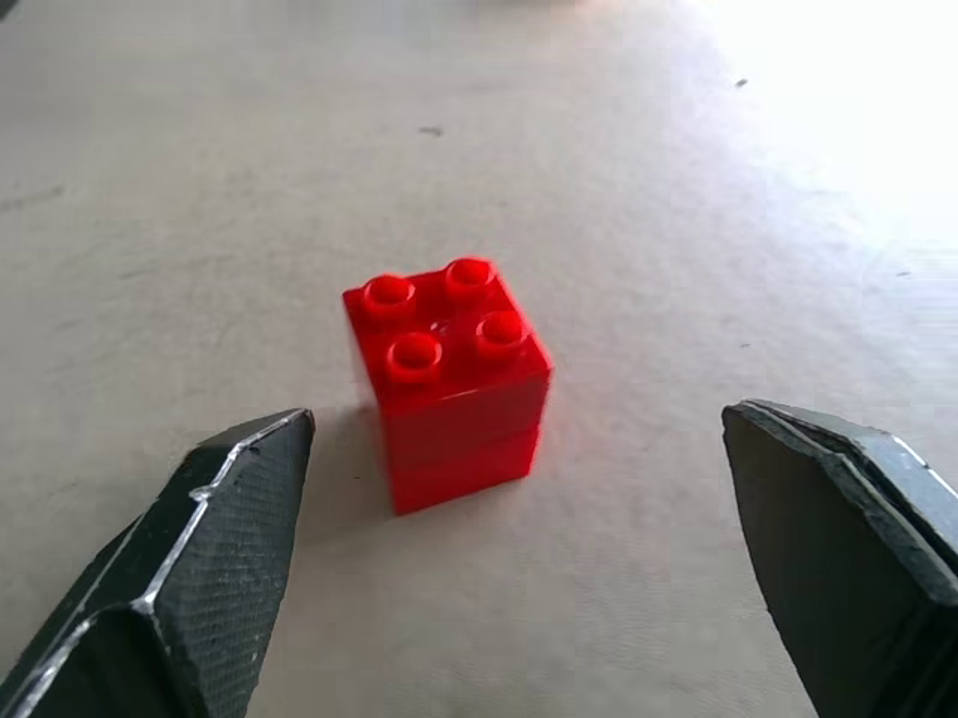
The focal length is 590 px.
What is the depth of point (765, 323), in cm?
15.7
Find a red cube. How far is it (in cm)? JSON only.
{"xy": [448, 380], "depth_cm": 10.0}
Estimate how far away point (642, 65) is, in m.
0.25
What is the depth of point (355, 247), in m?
0.17
